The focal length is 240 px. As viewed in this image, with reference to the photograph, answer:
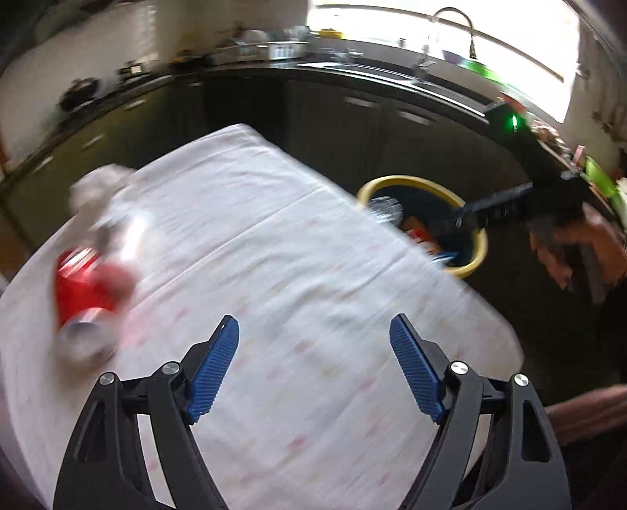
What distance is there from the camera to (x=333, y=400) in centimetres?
15.3

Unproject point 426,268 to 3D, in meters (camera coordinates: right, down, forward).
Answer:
(0.121, 0.010, 0.233)

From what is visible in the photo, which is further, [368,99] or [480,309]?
[368,99]

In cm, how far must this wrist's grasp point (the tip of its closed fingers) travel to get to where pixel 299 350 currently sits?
5.9

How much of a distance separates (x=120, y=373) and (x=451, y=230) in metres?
0.333

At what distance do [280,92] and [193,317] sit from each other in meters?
0.888

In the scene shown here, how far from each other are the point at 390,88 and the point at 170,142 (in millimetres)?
1331

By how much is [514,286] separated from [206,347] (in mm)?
1001

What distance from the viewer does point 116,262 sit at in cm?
16.7

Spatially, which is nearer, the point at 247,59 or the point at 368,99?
the point at 368,99

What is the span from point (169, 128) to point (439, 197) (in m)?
1.511

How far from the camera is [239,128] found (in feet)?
1.280

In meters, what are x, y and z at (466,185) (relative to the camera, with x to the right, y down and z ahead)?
(0.470, -0.222, 0.595)

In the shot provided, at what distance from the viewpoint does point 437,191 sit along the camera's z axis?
1.341ft

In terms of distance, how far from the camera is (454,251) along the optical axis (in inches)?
15.58

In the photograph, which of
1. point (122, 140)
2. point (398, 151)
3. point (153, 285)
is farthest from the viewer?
point (122, 140)

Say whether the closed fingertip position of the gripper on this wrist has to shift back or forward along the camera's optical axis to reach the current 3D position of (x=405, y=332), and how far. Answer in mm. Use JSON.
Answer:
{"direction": "back", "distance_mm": 35}

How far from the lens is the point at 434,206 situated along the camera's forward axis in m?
0.426

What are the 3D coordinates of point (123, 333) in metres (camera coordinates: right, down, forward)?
(-0.177, 0.070, 0.168)

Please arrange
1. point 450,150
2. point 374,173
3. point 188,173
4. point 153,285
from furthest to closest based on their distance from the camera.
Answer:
point 374,173 > point 450,150 > point 188,173 > point 153,285

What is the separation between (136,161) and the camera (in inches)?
42.45

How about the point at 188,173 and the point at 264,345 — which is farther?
the point at 188,173

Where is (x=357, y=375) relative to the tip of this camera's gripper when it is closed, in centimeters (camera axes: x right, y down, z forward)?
(3.6, 5.3, 3.5)

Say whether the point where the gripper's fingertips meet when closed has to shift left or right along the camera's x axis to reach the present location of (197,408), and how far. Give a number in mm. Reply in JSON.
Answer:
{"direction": "left", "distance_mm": 37}

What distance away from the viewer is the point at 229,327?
102 millimetres

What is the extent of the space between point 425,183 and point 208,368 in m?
0.466

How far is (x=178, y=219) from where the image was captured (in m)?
0.261
